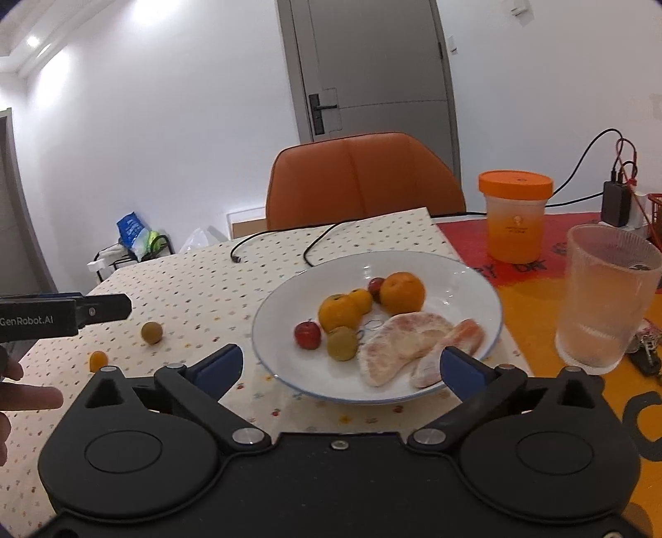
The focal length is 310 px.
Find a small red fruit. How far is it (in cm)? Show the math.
Position in the image: (307, 334)
Edges: (293, 335), (321, 335)
Size in the image = 321 - 293 = 28 px
Real size ~ 2.4 cm
Depth = focal length * real size / size in the image = 310 * 2.4 / 28 = 26.6 cm
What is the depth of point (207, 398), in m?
0.069
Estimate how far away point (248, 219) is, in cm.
175.9
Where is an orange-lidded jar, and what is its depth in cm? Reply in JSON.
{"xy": [515, 215], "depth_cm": 32.4}
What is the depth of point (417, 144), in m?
0.715
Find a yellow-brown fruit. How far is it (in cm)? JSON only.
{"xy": [151, 332], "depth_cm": 30.4}
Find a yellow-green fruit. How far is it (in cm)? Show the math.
Position in the image: (342, 342)
Edges: (342, 327), (342, 361)
Size in the image = 361 - 327 = 34 px
Real size ~ 2.7 cm
Depth = focal length * real size / size in the image = 310 * 2.7 / 34 = 24.6 cm
